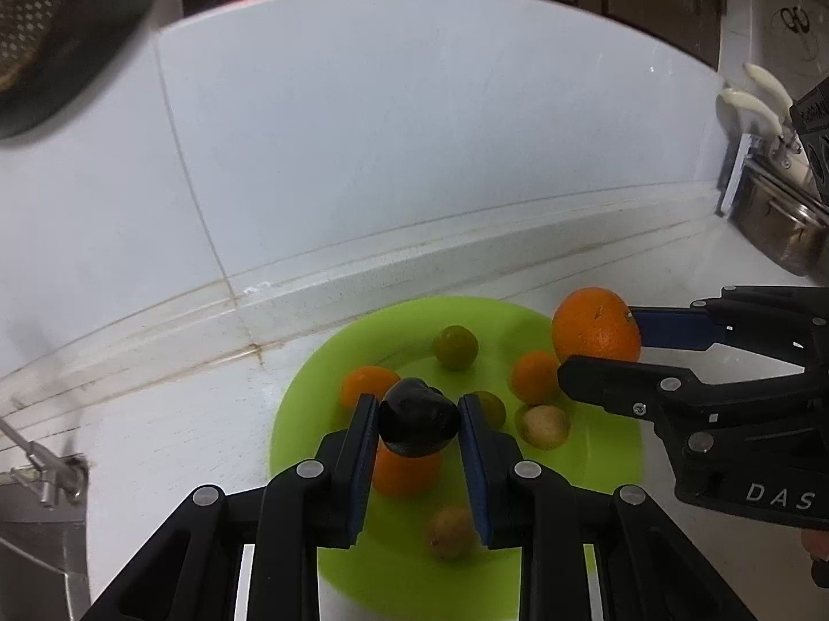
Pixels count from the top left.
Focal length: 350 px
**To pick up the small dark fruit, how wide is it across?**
26 mm

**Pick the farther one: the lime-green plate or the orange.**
the lime-green plate

